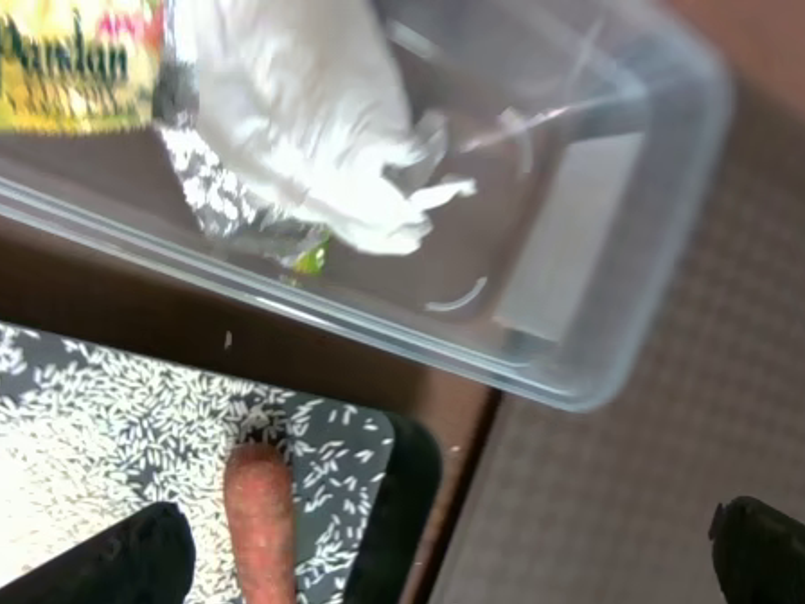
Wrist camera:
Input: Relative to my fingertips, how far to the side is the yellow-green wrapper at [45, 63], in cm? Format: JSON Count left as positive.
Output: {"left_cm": 13.6}
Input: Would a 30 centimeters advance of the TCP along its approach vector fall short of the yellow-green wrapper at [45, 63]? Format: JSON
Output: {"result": false}
